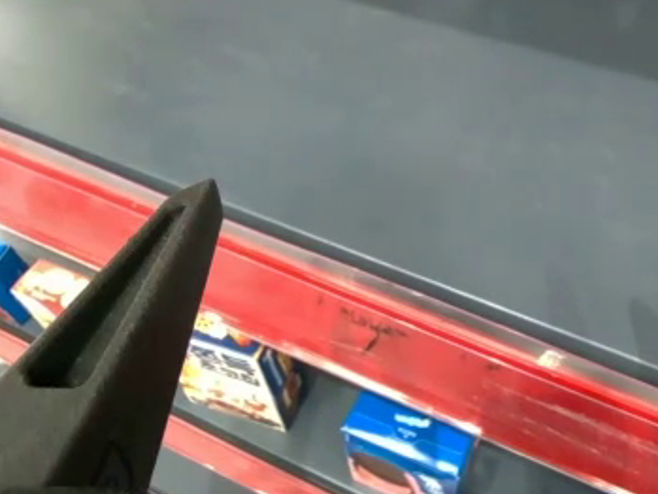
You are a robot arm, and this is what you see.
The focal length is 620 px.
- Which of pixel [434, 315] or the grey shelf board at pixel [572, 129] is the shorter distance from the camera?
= pixel [434, 315]
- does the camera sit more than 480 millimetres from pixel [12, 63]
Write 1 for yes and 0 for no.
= 0
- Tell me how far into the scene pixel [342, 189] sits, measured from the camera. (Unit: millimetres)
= 255
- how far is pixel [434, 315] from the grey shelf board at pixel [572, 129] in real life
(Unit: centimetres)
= 11.2
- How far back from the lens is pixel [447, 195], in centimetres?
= 24.8
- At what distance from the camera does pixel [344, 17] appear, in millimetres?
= 316
